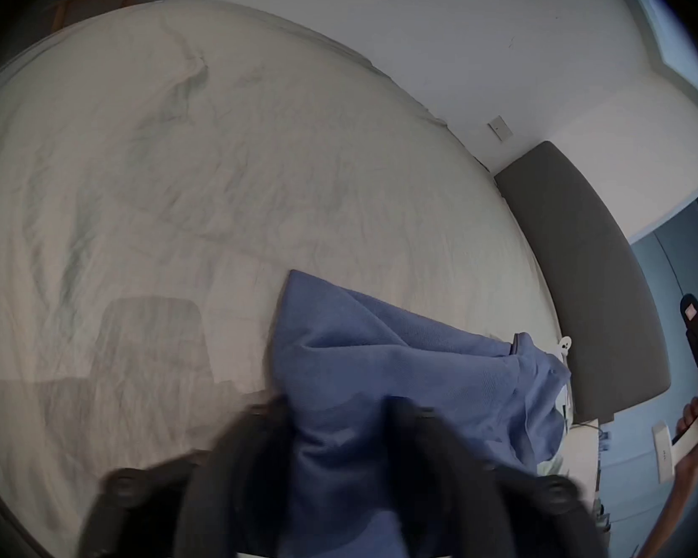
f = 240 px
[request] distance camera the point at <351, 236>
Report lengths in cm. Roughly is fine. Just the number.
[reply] 18
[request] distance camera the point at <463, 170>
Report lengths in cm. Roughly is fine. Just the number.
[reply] 64
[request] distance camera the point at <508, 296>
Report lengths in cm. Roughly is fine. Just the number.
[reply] 37
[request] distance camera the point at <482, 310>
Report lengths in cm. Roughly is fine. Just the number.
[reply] 27
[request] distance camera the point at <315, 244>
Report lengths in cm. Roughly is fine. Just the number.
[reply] 15
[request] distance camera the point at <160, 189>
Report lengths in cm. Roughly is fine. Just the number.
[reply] 10
